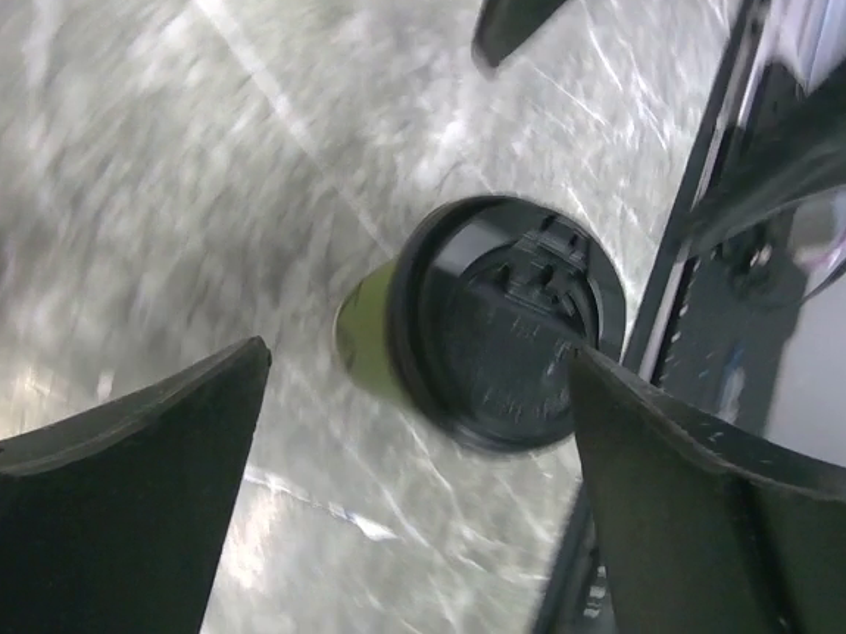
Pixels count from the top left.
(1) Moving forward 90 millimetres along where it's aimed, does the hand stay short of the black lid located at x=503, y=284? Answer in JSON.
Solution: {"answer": false}
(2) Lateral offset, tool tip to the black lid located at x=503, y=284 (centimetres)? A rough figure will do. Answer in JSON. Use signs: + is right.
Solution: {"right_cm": 3}
